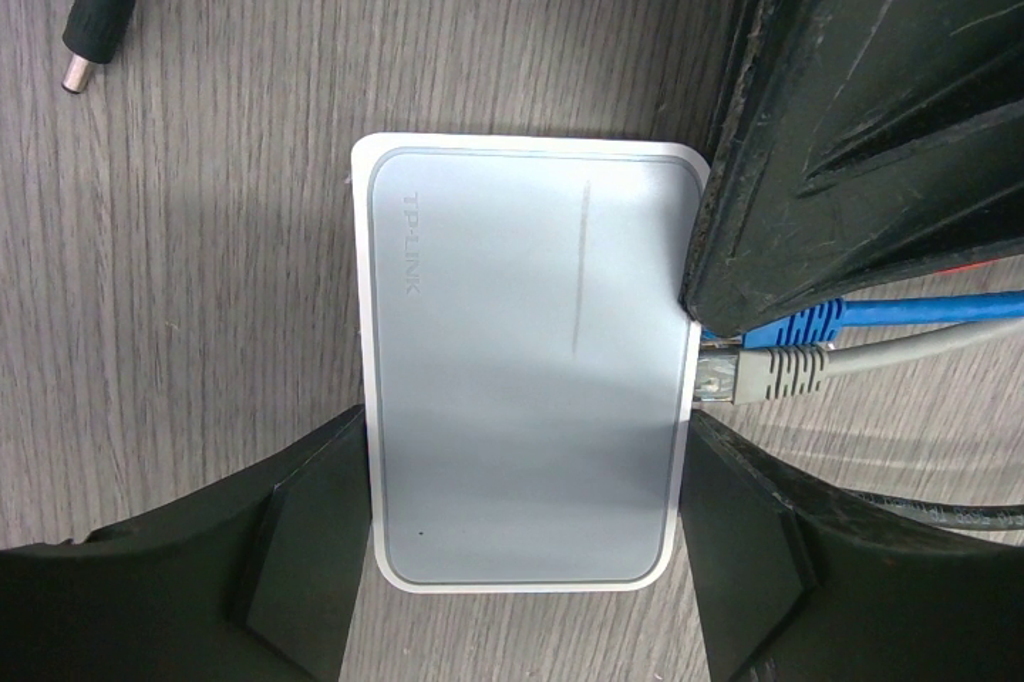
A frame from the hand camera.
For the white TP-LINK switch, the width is 0.07 m.
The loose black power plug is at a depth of 0.11 m.
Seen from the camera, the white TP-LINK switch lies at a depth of 0.13 m.
